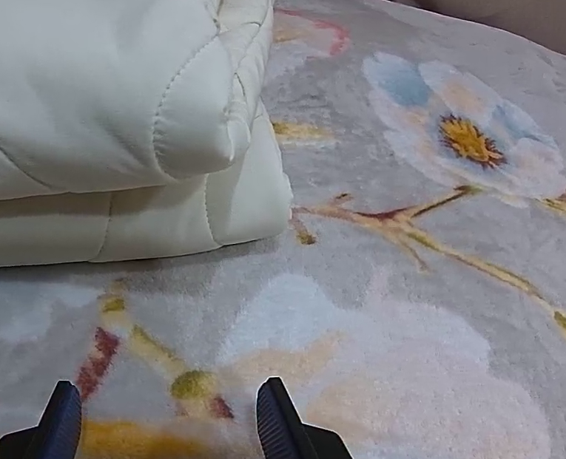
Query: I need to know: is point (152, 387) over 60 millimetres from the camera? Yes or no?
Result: Yes.
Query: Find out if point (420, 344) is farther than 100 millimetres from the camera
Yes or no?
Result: Yes.
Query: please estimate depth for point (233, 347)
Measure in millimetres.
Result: I'd say 149 millimetres.
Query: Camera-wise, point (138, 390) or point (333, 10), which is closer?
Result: Point (138, 390) is nearer the lens.
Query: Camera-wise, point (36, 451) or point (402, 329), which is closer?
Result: Point (36, 451) is the nearer one.
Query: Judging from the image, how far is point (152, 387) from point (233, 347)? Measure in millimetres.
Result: approx 31 millimetres
